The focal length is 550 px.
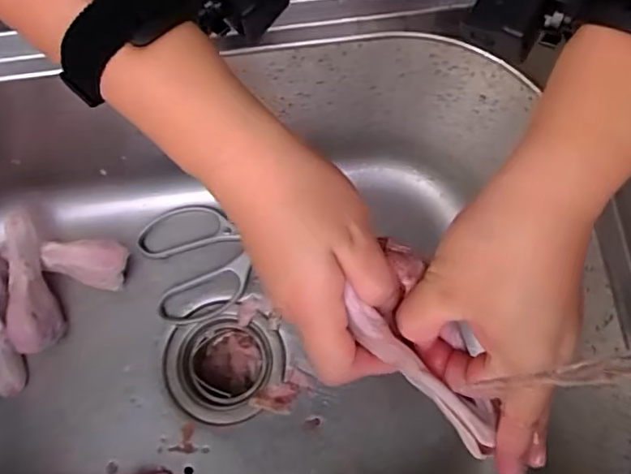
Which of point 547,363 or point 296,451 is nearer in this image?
point 547,363

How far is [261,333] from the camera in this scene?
517 mm

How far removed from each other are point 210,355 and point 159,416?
87 mm

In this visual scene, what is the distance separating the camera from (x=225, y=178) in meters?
0.240

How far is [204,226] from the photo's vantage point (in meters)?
0.524

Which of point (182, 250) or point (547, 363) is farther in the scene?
point (182, 250)

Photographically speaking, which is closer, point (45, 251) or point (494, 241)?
point (494, 241)

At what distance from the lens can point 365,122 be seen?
0.479 m

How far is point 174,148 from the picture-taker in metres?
0.246

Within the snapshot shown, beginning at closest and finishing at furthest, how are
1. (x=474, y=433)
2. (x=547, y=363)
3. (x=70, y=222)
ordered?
(x=547, y=363), (x=474, y=433), (x=70, y=222)

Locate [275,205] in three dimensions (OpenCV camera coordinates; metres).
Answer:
(-0.017, -0.013, 0.235)

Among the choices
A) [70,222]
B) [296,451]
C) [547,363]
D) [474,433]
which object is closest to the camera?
[547,363]

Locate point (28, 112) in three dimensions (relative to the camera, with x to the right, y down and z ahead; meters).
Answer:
(-0.289, -0.125, 0.551)

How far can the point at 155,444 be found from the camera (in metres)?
0.486

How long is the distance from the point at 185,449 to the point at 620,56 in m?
0.440

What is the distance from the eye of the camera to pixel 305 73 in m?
0.400

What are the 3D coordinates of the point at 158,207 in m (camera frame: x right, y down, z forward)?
(-0.154, -0.029, 0.536)

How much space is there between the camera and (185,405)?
49.7 cm

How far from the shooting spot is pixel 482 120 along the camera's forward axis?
16.63 inches

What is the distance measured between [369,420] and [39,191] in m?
0.379

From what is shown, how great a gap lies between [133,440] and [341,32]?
0.385 meters

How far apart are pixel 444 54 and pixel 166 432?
0.390m

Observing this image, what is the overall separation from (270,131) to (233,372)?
0.374m
